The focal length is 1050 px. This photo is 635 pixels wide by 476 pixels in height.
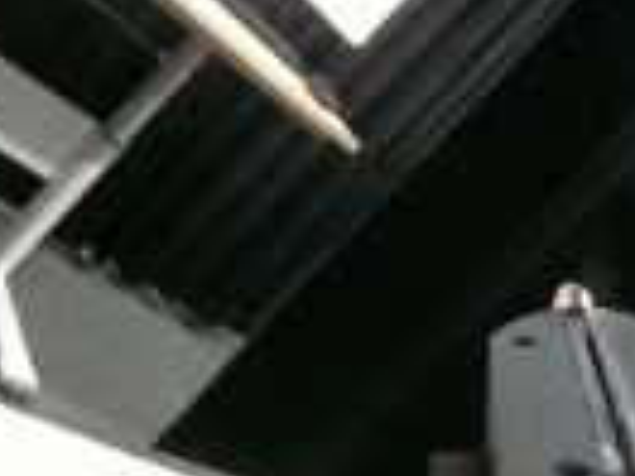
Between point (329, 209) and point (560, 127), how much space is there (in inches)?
47.53

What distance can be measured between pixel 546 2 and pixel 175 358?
50.71 inches

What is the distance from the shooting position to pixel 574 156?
1682mm

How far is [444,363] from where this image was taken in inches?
68.30

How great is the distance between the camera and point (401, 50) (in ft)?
8.606

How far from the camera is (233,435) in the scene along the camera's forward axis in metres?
1.787

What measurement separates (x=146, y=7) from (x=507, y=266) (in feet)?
3.279

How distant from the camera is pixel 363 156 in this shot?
274.4 centimetres

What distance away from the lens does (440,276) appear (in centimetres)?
173.2

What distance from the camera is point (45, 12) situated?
2.206 metres

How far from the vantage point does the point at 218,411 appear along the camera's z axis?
69.01 inches

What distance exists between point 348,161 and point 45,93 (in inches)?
34.63

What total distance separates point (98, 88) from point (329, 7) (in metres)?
0.525

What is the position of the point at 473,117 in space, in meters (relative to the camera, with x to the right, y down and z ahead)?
(0.243, -0.182, 1.603)

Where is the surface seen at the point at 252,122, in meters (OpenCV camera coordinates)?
(-0.144, -0.274, 2.617)

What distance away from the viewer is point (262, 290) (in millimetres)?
2878

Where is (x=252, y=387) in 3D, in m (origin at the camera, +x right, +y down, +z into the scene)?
(-0.101, 0.248, 1.745)
